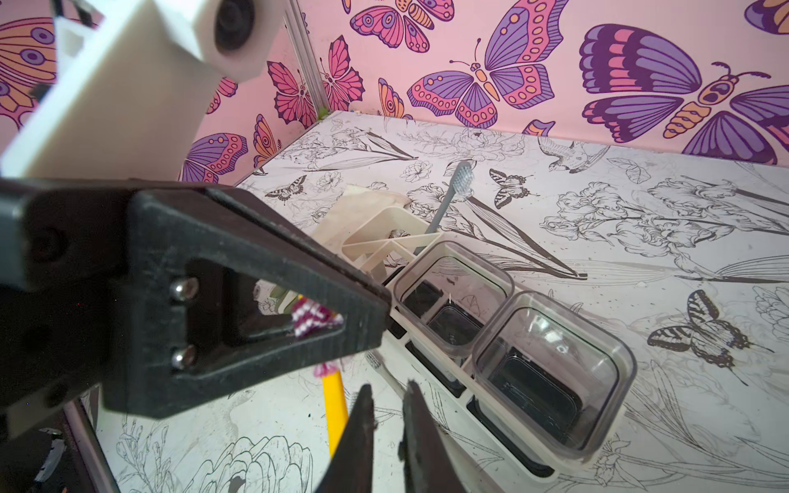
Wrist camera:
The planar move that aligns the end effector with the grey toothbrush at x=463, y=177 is 5.4 cm right and 3.6 cm up.
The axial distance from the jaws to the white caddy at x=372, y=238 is 19.7 cm.
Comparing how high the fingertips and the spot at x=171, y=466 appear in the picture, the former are higher.
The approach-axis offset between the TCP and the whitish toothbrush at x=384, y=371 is 14.3 cm.
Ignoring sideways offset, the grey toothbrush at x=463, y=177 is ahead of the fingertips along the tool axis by 13.9 cm.
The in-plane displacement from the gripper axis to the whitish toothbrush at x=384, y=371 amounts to 0.6 cm left and 15.7 cm down.
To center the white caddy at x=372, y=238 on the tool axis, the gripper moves 1.8 cm left and 3.8 cm down.
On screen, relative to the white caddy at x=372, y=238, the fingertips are lower.
